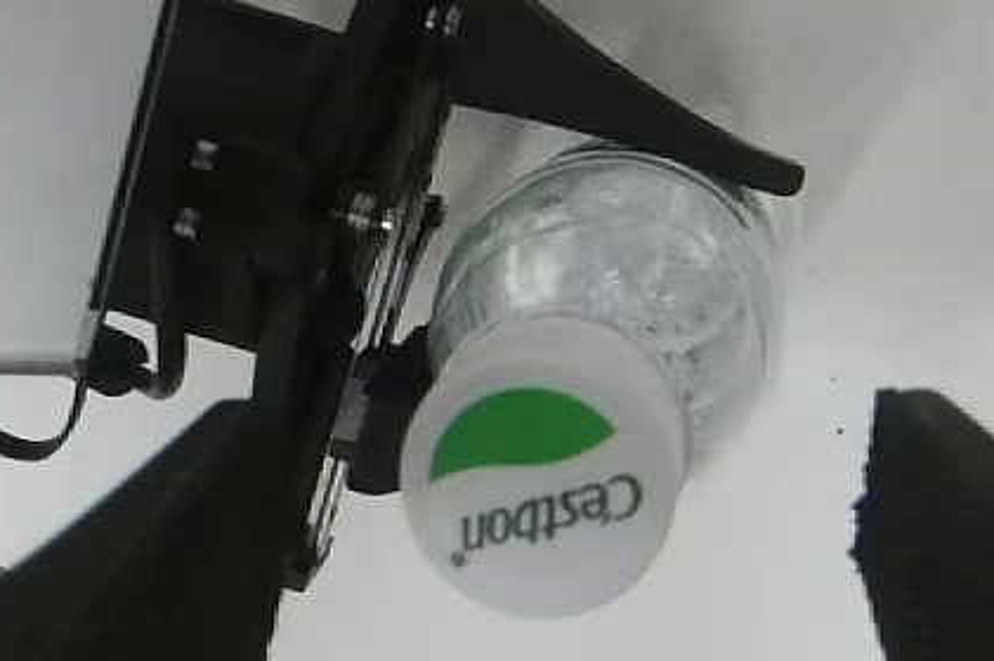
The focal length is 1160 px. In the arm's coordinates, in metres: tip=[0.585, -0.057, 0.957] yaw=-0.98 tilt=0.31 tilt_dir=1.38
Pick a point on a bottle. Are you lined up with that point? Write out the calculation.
Bottle: pixel (605, 331)
Spot straight below the gripper: (591, 450)
Offset right in the image ≈ -0.001 m
Offset up in the image ≈ 0.009 m
Image right, in the arm's axes = (cos(yaw), sin(yaw)) = (cos(-0.98), sin(-0.98)) = (0.557, -0.830)
Image up, in the arm's axes = (-sin(yaw), cos(yaw)) = (0.830, 0.557)
Move = offset right * image right + offset up * image up = -0.001 * (0.557, -0.830) + 0.009 * (0.830, 0.557) = (0.007, 0.006) m
Goal = tip + move = (0.585, -0.057) + (0.007, 0.006) = (0.592, -0.051) m
Length of the move = sqrt(0.007^2 + 0.006^2) = 0.009 m
Lined up (within 0.02 m)? 0.009 < 0.02, so yes
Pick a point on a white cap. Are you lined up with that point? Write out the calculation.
White cap: pixel (546, 435)
Spot straight below the gripper: (591, 450)
Offset right in the image ≈ -0.005 m
Offset up in the image ≈ 0.002 m
Image right, in the arm's axes = (cos(yaw), sin(yaw)) = (cos(-0.98), sin(-0.98)) = (0.557, -0.830)
Image up, in the arm's axes = (-sin(yaw), cos(yaw)) = (0.830, 0.557)
Move = offset right * image right + offset up * image up = -0.005 * (0.557, -0.830) + 0.002 * (0.830, 0.557) = (-0.001, 0.005) m
Goal = tip + move = (0.585, -0.057) + (-0.001, 0.005) = (0.584, -0.052) m
Length of the move = sqrt((-0.001)^2 + 0.005^2) = 0.005 m
Lined up (within 0.02 m)? 0.005 < 0.02, so yes
